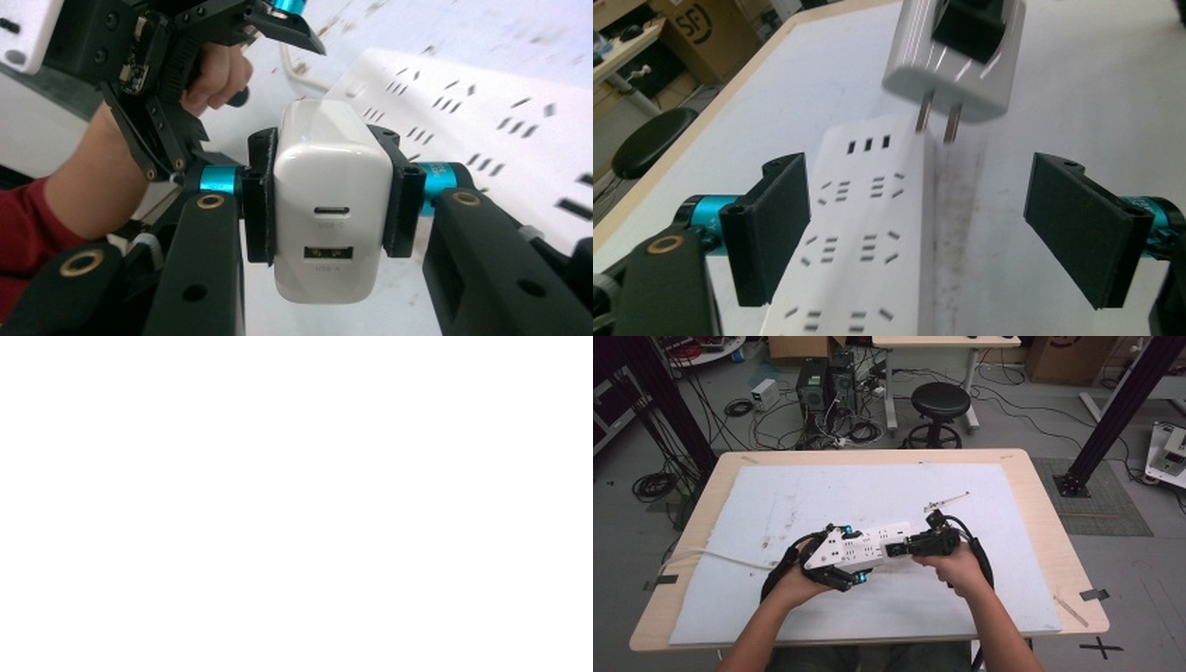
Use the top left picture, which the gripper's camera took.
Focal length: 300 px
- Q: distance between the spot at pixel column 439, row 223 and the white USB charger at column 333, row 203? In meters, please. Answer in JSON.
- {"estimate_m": 0.028}
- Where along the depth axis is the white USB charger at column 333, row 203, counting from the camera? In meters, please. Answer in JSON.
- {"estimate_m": 0.087}
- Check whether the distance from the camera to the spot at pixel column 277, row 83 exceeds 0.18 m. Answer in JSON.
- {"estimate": true}
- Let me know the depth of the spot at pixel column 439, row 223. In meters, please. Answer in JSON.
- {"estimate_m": 0.077}
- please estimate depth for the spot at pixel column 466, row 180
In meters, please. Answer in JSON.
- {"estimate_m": 0.091}
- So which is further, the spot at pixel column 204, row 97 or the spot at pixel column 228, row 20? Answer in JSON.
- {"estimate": "spot at pixel column 204, row 97"}
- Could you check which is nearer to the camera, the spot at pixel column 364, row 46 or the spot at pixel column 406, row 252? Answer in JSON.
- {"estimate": "spot at pixel column 406, row 252"}
